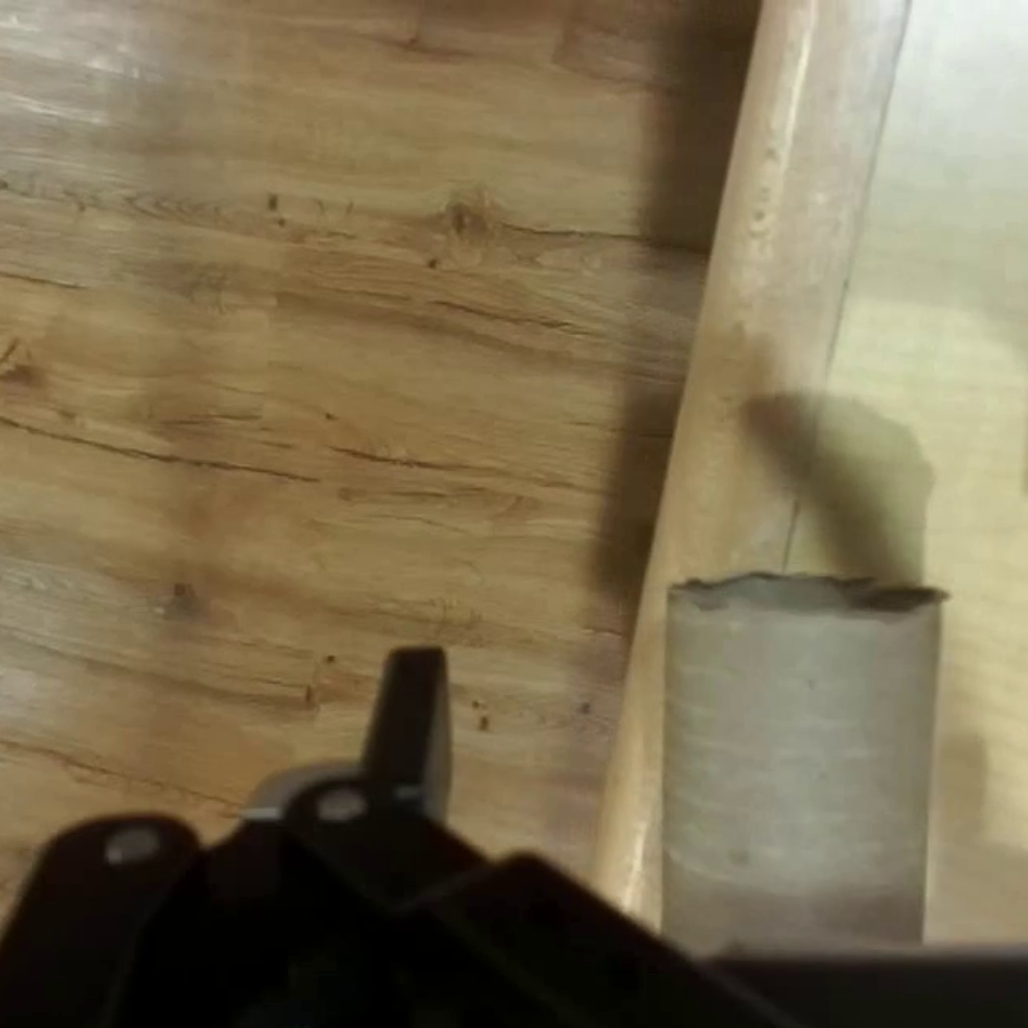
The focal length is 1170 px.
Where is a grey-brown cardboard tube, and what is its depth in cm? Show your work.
Location: (801, 754)
Opposite edges: (665, 759), (930, 773)
Apparent size = sqrt((930 - 665)^2 + (773 - 759)^2) = 265 px
Physical size: about 4.0 cm
Distance from the camera = focal length * physical size / apparent size = 1170 * 4.0 / 265 = 17.7 cm
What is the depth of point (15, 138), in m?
1.08
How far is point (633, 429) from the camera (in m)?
0.99
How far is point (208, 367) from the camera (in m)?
1.06
